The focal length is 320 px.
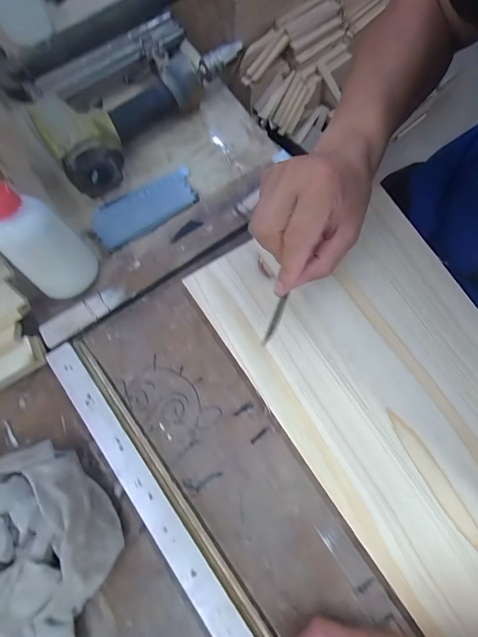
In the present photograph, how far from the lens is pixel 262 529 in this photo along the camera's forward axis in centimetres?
27.7

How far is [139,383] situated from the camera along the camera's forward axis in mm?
317

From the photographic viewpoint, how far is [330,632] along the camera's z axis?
0.238m

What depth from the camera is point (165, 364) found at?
31.9 centimetres

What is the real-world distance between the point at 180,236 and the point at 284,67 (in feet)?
3.350

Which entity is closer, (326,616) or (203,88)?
(326,616)

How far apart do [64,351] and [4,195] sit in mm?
142

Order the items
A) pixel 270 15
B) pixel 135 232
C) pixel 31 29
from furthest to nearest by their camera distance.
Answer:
pixel 270 15
pixel 31 29
pixel 135 232

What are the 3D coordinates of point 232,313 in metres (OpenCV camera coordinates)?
(-0.006, -0.005, 0.311)

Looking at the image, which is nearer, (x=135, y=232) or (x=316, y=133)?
(x=135, y=232)

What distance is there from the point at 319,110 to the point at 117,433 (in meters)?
1.210

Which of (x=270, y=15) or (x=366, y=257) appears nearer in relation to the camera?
(x=366, y=257)

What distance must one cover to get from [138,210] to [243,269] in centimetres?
14.4

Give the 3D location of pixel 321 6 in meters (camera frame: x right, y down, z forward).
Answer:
(0.259, -0.981, 1.001)

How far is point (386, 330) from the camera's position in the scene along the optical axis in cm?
31.4

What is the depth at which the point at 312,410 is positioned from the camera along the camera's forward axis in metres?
0.296

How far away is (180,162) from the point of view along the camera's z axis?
38.8 cm

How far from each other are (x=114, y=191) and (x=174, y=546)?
1.217ft

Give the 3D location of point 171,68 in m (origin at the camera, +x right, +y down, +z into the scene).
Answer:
(-0.078, -0.290, 0.370)

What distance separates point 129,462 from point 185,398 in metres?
0.073

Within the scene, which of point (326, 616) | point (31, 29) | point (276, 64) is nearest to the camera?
point (326, 616)

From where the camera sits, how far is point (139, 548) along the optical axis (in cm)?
27.9

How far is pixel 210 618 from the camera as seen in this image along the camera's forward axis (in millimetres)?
251
